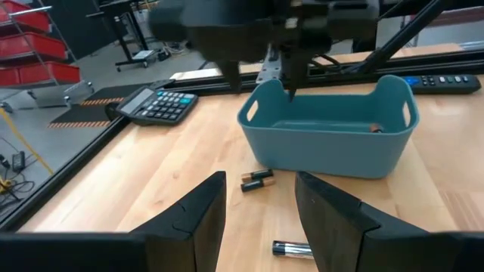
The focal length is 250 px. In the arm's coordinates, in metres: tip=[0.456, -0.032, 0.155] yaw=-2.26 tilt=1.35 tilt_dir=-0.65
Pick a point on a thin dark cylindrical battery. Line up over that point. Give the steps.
Thin dark cylindrical battery: pixel (249, 177)
Where the gripper would land: below the image
Error right in the image ~ -0.031 m
Error up in the image ~ 0.171 m
Image right, in the arm's axes = (cos(yaw), sin(yaw)) = (cos(-2.26), sin(-2.26)) = (-0.636, -0.772)
Image up, in the arm's axes = (-sin(yaw), cos(yaw)) = (0.772, -0.636)
Move = error right * image right + error up * image up = -0.031 * (-0.636, -0.772) + 0.171 * (0.772, -0.636) = (0.152, -0.085) m
New position = tip + move = (0.456, -0.032) + (0.152, -0.085) = (0.608, -0.117) m
Distance to move = sqrt(0.152**2 + (-0.085)**2) = 0.174 m
Lined up before the move (within 0.02 m)? 0.174 >= 0.02, so no
